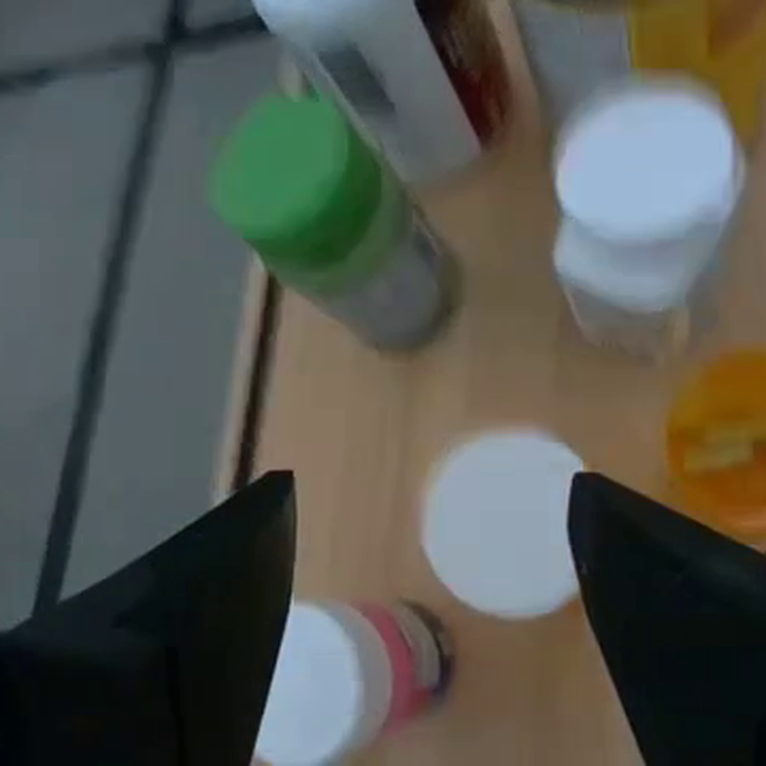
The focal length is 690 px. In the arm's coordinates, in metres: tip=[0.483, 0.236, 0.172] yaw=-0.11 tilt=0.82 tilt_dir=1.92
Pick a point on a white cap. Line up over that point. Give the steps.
White cap: at (494, 524)
Going straight down, the gripper lands at: (542, 555)
Gap right in the image ≈ -0.010 m
Gap up in the image ≈ 0.008 m
Image right, in the arm's axes = (cos(yaw), sin(yaw)) = (cos(-0.11), sin(-0.11)) = (0.994, -0.110)
Image up, in the arm's axes = (-sin(yaw), cos(yaw)) = (0.110, 0.994)
Move = gap right × image right + gap up × image up = -0.010 × (0.994, -0.110) + 0.008 × (0.110, 0.994) = (-0.009, 0.009) m
New position = tip + move = (0.483, 0.236) + (-0.009, 0.009) = (0.474, 0.245) m
Length of the move = √((-0.009)² + 0.009²) = 0.013 m
Lined up already (within 0.02 m)? 0.013 < 0.02, so yes
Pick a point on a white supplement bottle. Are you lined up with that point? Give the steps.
White supplement bottle: at (650, 169)
Going straight down, the gripper lands at: (542, 555)
Gap right in the image ≈ 0.038 m
Gap up in the image ≈ 0.081 m
Image right, in the arm's axes = (cos(yaw), sin(yaw)) = (cos(-0.11), sin(-0.11)) = (0.994, -0.110)
Image up, in the arm's axes = (-sin(yaw), cos(yaw)) = (0.110, 0.994)
Move = gap right × image right + gap up × image up = 0.038 × (0.994, -0.110) + 0.081 × (0.110, 0.994) = (0.047, 0.076) m
New position = tip + move = (0.483, 0.236) + (0.047, 0.076) = (0.530, 0.312) m
Length of the move = √(0.047² + 0.076²) = 0.089 m
Lined up (within 0.02 m)? 0.089 ≥ 0.02, so no
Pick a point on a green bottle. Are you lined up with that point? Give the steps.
Green bottle: at (309, 198)
Going straight down, the gripper lands at: (542, 555)
Gap right in the image ≈ -0.043 m
Gap up in the image ≈ 0.089 m
Image right, in the arm's axes = (cos(yaw), sin(yaw)) = (cos(-0.11), sin(-0.11)) = (0.994, -0.110)
Image up, in the arm's axes = (-sin(yaw), cos(yaw)) = (0.110, 0.994)
Move = gap right × image right + gap up × image up = -0.043 × (0.994, -0.110) + 0.089 × (0.110, 0.994) = (-0.033, 0.093) m
New position = tip + move = (0.483, 0.236) + (-0.033, 0.093) = (0.450, 0.329) m
Length of the move = √((-0.033)² + 0.093²) = 0.099 m
Lined up (within 0.02 m)? 0.099 ≥ 0.02, so no
